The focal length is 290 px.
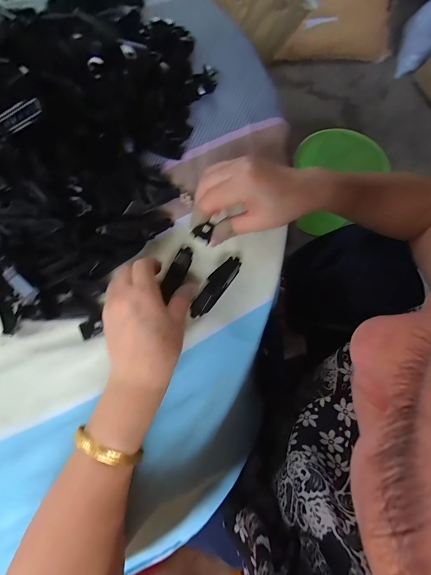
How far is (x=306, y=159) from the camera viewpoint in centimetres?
118.9

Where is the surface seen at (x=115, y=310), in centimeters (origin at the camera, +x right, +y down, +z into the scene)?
(-8.6, 1.9, 24.6)

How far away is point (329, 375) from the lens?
378 mm

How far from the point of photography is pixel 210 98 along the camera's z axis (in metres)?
0.42

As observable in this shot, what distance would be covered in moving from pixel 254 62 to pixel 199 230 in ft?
1.06

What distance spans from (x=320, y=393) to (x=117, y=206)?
34.5cm

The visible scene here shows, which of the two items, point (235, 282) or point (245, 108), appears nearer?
point (235, 282)

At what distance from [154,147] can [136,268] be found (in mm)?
197

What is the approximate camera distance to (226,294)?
0.32 metres

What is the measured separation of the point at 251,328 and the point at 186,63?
15.40 inches

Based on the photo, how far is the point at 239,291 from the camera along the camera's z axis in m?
0.33

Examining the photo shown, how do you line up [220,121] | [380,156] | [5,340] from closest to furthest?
[5,340]
[220,121]
[380,156]

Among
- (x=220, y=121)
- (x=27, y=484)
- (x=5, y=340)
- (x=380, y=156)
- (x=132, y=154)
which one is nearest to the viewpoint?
(x=27, y=484)

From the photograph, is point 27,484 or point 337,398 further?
point 337,398

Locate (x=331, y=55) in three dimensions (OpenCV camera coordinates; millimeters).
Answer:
(639, -1280, 1588)

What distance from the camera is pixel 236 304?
12.45 inches

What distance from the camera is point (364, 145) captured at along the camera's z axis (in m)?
1.08

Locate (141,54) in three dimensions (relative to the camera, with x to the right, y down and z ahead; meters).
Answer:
(-0.097, -0.306, 0.378)

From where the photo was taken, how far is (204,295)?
0.987 feet

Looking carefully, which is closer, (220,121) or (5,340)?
(5,340)

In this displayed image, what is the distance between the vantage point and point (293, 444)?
0.29m

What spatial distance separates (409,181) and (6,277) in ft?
1.37

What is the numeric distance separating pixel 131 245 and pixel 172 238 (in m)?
0.05
